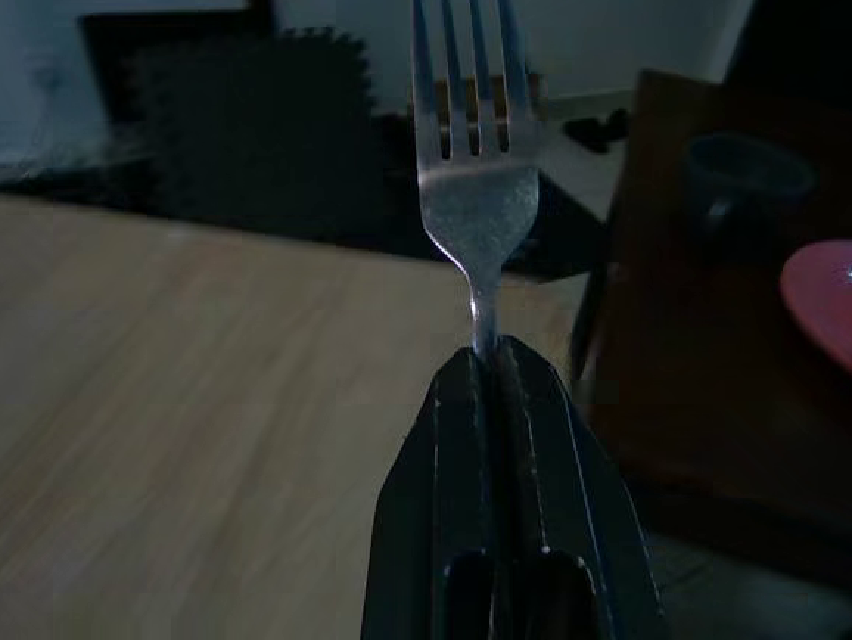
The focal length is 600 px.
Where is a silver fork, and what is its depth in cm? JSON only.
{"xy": [478, 198], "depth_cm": 11.7}
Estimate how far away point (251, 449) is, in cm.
26.4
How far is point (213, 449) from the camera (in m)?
0.263
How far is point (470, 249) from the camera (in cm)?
11.4
